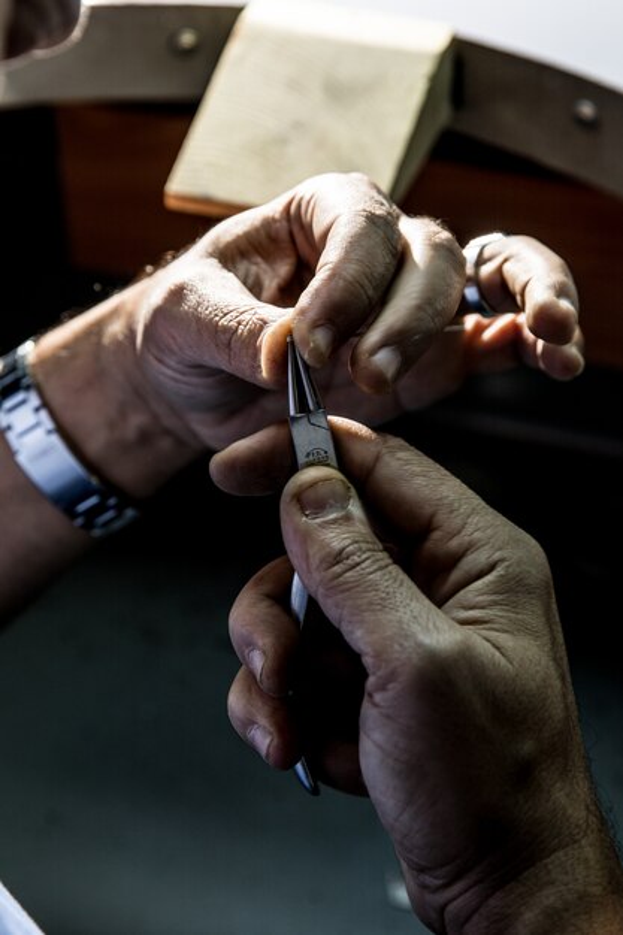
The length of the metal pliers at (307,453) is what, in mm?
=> close to 125 millimeters
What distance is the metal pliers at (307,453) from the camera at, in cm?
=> Roughly 52.7 centimeters.
